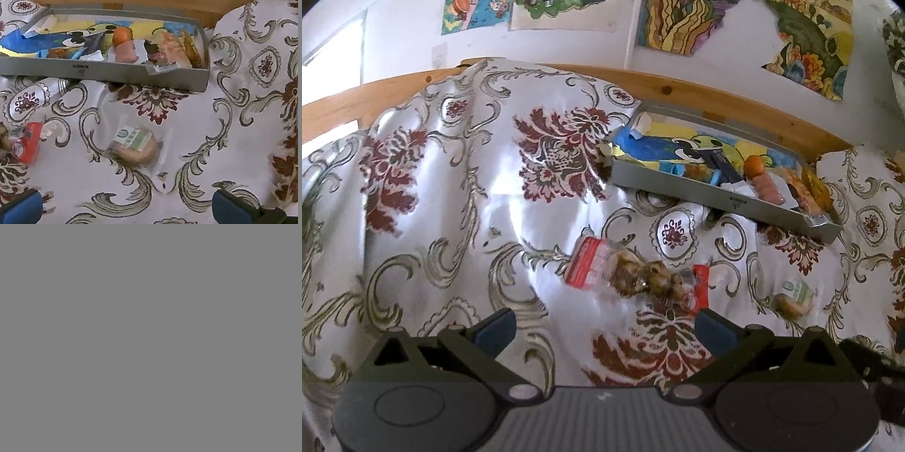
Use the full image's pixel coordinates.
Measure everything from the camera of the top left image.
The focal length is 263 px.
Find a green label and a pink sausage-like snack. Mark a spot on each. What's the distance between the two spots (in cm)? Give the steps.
Green label: pixel (129, 137), depth ≈ 30.9 cm
Pink sausage-like snack: pixel (128, 51), depth ≈ 38.7 cm
Gap across the image ≈ 12.6 cm
Depth gap = 38.7 − 30.9 = 7.8 cm
Straight-line distance = √(gap across the image² + depth gap²) = √(12.6² + 7.8²) = 14.8 cm
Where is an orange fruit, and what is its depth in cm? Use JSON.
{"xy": [121, 36], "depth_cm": 41.6}
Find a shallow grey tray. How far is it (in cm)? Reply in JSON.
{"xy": [100, 72], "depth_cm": 36.9}
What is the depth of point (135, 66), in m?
0.351
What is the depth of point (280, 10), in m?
0.376
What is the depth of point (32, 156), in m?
0.304
